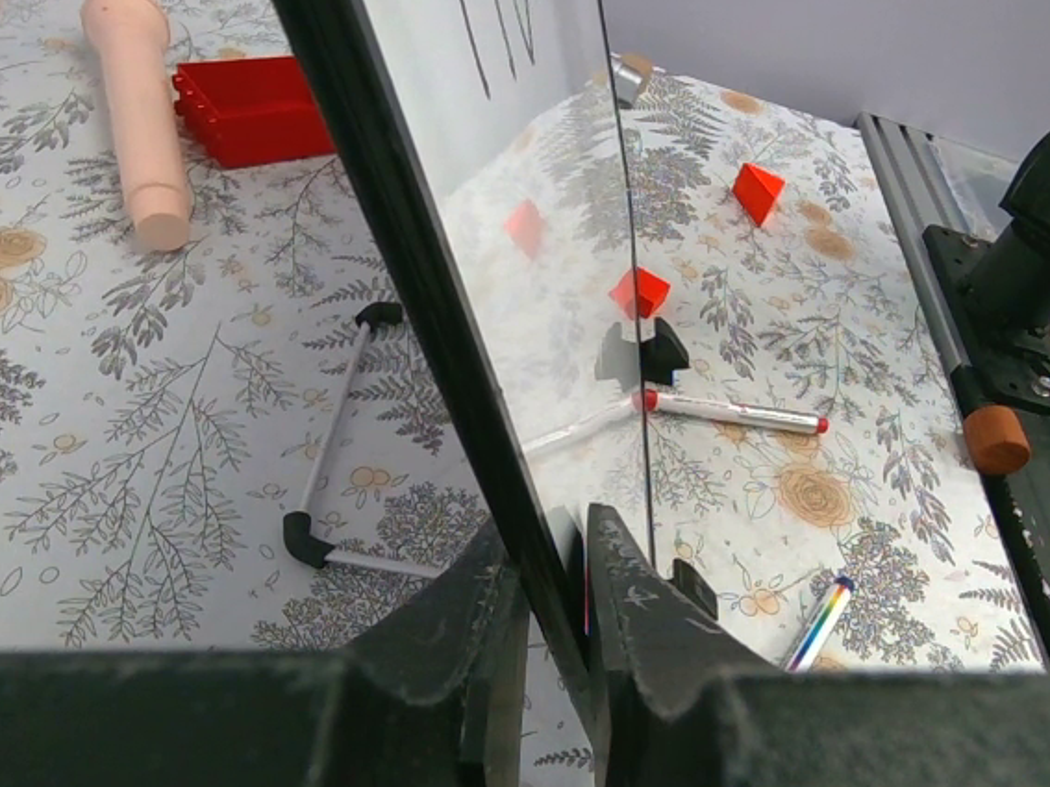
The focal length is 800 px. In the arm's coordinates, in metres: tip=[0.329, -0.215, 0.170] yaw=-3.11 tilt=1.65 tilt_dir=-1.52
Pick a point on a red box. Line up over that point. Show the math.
Red box: pixel (243, 99)
Going straight down, the gripper lands at: (555, 523)
Offset right in the picture ≈ -0.174 m
Offset up in the picture ≈ 0.389 m
Picture right, in the arm's axes = (cos(yaw), sin(yaw)) = (cos(-3.11), sin(-3.11)) = (-1.000, -0.032)
Picture up, in the arm's axes = (-sin(yaw), cos(yaw)) = (0.032, -1.000)
Move = offset right × picture right + offset up × picture up = -0.174 × (-1.000, -0.032) + 0.389 × (0.032, -1.000) = (0.186, -0.383) m
Goal = tip + move = (0.329, -0.215) + (0.186, -0.383) = (0.515, -0.598) m
Distance to move = √(0.186² + (-0.383)²) = 0.426 m
Already lined up (within 0.02 m)? 0.426 ≥ 0.02, so no
